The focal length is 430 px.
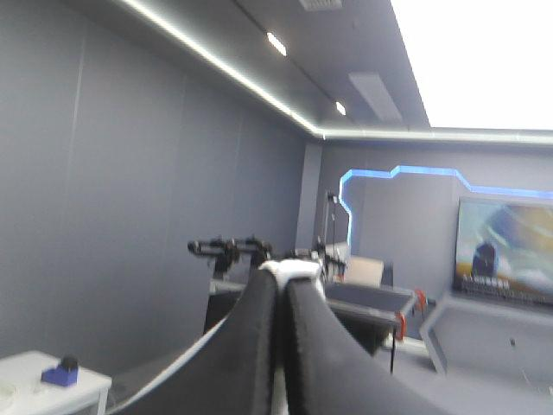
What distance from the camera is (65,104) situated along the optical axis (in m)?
2.536

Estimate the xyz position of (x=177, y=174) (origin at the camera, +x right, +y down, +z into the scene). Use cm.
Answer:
(-77.3, -10.5, 336.9)

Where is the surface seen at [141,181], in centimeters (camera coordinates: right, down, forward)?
(-96.4, -3.9, 307.4)

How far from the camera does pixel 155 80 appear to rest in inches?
122.18

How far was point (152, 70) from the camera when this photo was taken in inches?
120.95

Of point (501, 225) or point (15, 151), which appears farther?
point (501, 225)

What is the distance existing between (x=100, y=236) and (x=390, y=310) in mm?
1881

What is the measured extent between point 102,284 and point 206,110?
1590 millimetres

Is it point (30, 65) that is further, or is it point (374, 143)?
point (374, 143)

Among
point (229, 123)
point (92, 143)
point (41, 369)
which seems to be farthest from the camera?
point (229, 123)

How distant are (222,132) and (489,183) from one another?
254.1 centimetres

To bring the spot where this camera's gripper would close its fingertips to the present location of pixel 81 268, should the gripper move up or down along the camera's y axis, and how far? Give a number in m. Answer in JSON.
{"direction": "down", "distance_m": 0.482}

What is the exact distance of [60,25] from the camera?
246.5 centimetres

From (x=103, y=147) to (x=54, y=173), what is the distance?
1.188 ft

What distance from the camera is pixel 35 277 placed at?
8.147 feet

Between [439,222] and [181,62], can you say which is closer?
[181,62]

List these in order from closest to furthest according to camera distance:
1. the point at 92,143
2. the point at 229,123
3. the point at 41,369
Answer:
the point at 41,369
the point at 92,143
the point at 229,123

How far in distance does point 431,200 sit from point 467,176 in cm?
39.4

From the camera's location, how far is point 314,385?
6.7 cm

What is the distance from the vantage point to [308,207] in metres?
5.058

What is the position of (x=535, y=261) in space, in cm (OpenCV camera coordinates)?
(222.3, 63.4, 368.9)

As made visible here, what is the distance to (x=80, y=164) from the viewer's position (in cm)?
265.6

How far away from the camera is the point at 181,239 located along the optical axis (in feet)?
11.404

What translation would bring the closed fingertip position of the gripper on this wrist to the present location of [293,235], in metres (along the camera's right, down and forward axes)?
(0.210, 0.540, 4.944)

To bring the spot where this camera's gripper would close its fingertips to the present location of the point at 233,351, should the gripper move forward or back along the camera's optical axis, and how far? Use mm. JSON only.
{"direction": "back", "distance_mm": 45}

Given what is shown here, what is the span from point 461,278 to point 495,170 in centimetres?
106.4

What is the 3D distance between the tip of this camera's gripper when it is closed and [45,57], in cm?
273.2
